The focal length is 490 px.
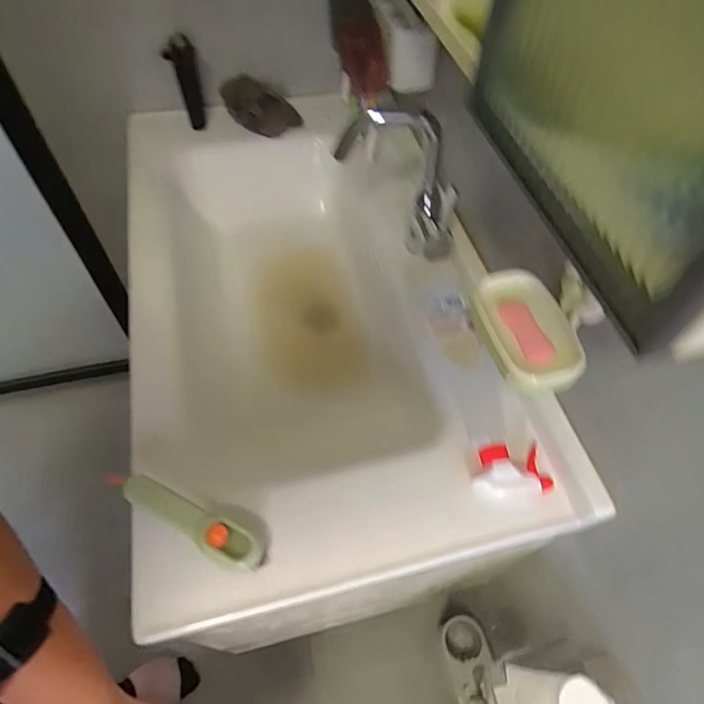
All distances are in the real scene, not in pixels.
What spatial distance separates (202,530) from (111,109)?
80.9cm

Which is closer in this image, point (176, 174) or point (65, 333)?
point (176, 174)

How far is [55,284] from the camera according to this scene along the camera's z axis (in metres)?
1.29

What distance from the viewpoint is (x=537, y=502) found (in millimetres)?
537

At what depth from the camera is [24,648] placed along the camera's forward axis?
376 millimetres

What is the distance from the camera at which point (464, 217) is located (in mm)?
714

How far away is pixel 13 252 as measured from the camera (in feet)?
3.96

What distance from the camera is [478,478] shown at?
55.3 cm

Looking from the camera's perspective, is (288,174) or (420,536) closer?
(420,536)

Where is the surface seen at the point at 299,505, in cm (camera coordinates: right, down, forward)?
(-5.9, 17.2, 55.3)

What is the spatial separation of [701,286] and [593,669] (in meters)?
0.57

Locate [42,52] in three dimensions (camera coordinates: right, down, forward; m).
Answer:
(-0.519, -0.502, 0.825)

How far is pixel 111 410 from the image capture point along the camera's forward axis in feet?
4.90

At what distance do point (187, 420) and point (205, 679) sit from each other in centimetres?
99.3

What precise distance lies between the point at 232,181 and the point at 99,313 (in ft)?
2.21

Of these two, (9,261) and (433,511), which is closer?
(433,511)

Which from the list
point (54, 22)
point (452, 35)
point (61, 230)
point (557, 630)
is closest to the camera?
point (452, 35)

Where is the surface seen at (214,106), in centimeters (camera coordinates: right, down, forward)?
(-26.6, -47.2, 94.8)

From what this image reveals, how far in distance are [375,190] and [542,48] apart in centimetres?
56.0

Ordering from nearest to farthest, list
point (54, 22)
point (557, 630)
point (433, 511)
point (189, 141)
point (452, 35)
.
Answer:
point (452, 35), point (433, 511), point (557, 630), point (54, 22), point (189, 141)

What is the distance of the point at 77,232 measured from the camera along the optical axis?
1162 mm

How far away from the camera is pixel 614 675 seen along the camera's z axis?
22.74 inches

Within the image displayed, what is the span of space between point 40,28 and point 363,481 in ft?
2.84
